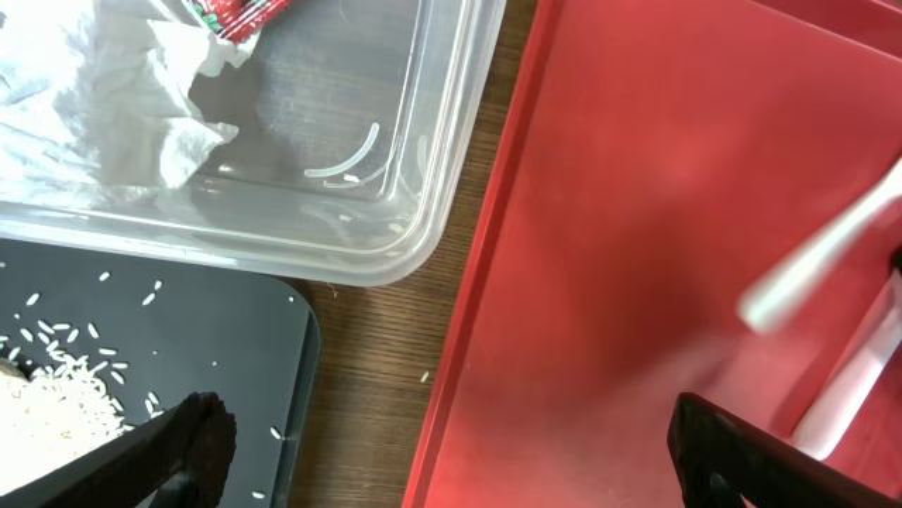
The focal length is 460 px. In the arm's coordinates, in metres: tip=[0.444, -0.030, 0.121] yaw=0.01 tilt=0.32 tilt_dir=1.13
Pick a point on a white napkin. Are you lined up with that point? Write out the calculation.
White napkin: at (107, 138)
Going straight down, the gripper lands at: (411, 281)
Gap right in the image ≈ -0.121 m
Gap up in the image ≈ 0.064 m
Image right, in the arm's axes = (cos(yaw), sin(yaw)) = (cos(0.01), sin(0.01)) = (1.000, 0.010)
Image up, in the arm's axes = (-sin(yaw), cos(yaw)) = (-0.010, 1.000)
Move = gap right × image right + gap up × image up = -0.121 × (1.000, 0.010) + 0.064 × (-0.010, 1.000) = (-0.122, 0.063) m
New position = tip + move = (0.444, -0.030) + (-0.122, 0.063) = (0.322, 0.033) m
Length of the move = √((-0.122)² + 0.063²) = 0.137 m
Lined up (within 0.02 m)? 0.137 ≥ 0.02, so no
